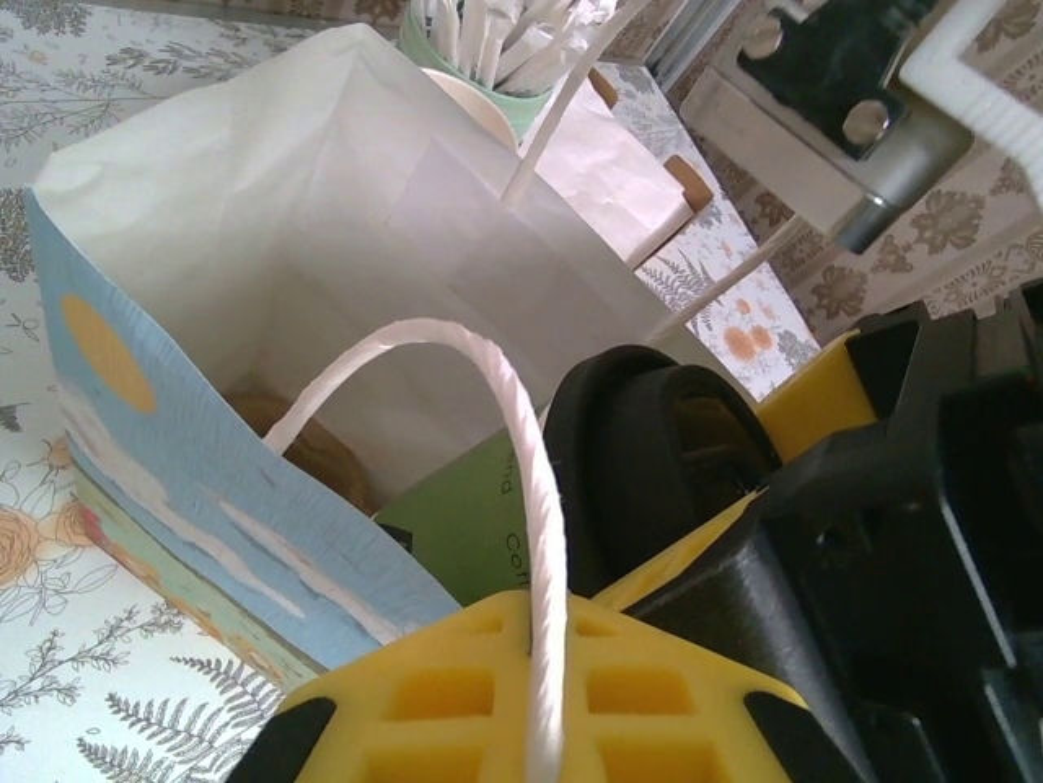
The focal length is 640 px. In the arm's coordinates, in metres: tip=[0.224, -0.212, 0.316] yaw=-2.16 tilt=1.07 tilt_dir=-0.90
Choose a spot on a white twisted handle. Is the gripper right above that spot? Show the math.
White twisted handle: pixel (523, 426)
Going straight down, the gripper lands at: (539, 625)
Gap right in the image ≈ -0.018 m
Gap up in the image ≈ 0.014 m
Image right, in the arm's axes = (cos(yaw), sin(yaw)) = (cos(-2.16), sin(-2.16)) = (-0.556, -0.831)
Image up, in the arm's axes = (-sin(yaw), cos(yaw)) = (0.831, -0.556)
Move = gap right × image right + gap up × image up = -0.018 × (-0.556, -0.831) + 0.014 × (0.831, -0.556) = (0.022, 0.007) m
Target = tip + move = (0.224, -0.212) + (0.022, 0.007) = (0.246, -0.205) m
Distance to move = √(0.022² + 0.007²) = 0.023 m
Lined up (within 0.02 m)? 0.023 ≥ 0.02, so no
